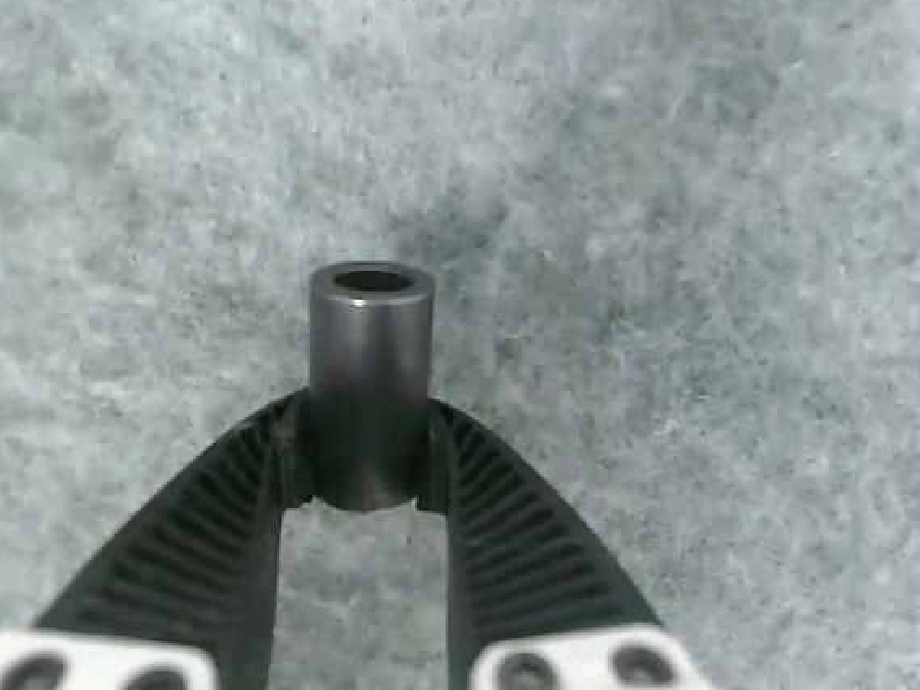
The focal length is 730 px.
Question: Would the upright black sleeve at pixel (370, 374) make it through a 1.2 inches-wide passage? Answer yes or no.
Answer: yes

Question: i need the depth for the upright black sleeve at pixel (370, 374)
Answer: Roughly 11 centimetres from the viewpoint.

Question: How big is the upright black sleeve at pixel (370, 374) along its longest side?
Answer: It comes to about 4 centimetres.

